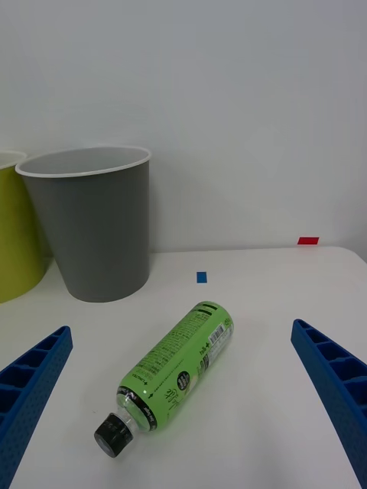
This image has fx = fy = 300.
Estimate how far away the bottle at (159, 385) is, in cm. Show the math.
Physical size ≈ 20.5 cm
Opposite edges: (99, 446), (229, 316)
Apparent size = sqrt((229 - 99)^2 + (446 - 316)^2) = 184 px
Distance from the camera = focal length * physical size / apparent size = 300 * 20.5 / 184 = 33.4 cm
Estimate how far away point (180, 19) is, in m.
0.463
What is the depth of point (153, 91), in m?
0.514
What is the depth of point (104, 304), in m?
0.512
